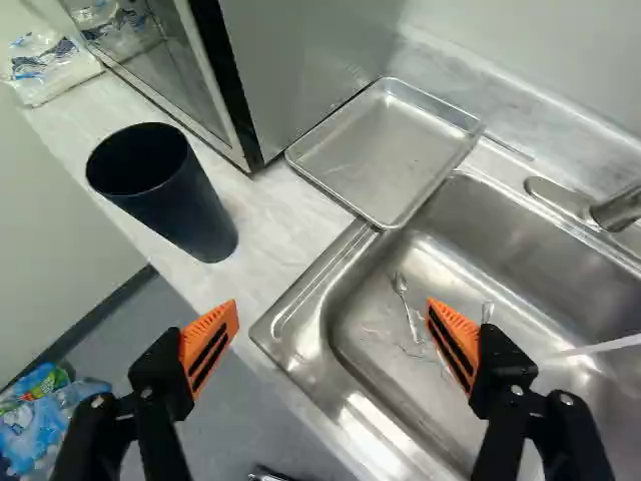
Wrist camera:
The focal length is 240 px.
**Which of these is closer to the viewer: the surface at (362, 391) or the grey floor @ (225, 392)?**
Should be the surface at (362, 391).

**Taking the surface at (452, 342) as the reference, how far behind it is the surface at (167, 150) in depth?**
Estimated 0.109 meters.

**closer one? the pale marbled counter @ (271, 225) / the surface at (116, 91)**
The pale marbled counter @ (271, 225) sits closer.

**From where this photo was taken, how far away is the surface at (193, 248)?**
0.295 meters from the camera.

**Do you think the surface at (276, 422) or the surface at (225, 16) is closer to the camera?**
That would be the surface at (225, 16).

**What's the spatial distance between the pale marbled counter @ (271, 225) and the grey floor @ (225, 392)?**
Somewhere around 0.942 meters.

